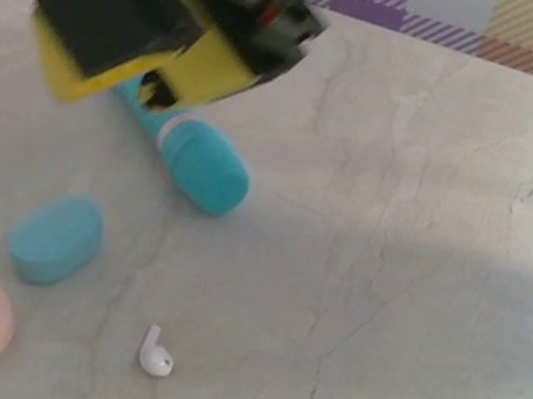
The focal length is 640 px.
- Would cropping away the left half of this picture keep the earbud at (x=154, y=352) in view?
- No
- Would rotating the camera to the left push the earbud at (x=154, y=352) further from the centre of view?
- No
